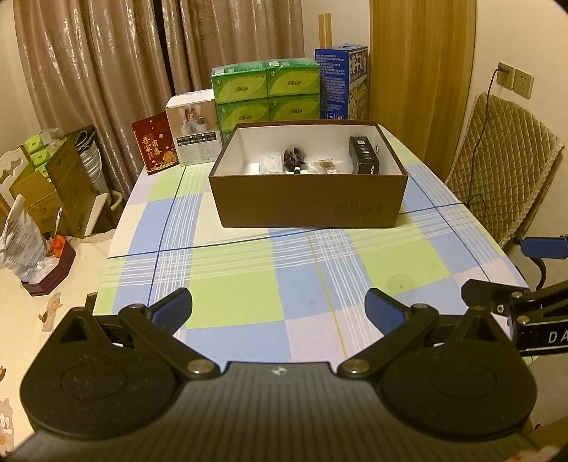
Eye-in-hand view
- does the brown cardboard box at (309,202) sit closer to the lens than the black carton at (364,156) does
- yes
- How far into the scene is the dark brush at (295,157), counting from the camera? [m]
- 0.63 m
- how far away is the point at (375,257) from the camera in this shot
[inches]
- 17 in
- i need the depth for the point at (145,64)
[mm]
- 1181 mm
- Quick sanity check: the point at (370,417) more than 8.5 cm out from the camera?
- no
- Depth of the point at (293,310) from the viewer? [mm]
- 376 mm
